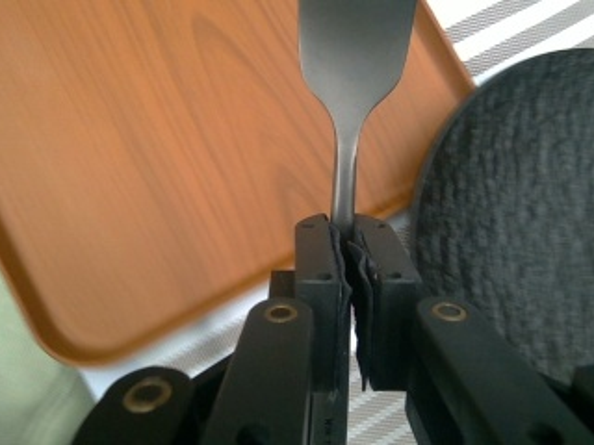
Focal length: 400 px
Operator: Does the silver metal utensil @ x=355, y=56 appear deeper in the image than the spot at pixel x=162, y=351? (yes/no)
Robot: no
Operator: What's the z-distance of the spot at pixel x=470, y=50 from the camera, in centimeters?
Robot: 23.9 centimeters
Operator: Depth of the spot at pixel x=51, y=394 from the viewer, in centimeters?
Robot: 22.6 centimeters
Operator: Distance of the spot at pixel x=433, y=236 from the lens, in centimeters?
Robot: 20.2 centimeters
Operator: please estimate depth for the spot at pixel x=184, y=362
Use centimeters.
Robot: 21.5 centimeters
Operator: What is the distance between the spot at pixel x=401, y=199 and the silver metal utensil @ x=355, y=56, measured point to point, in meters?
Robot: 0.139 meters
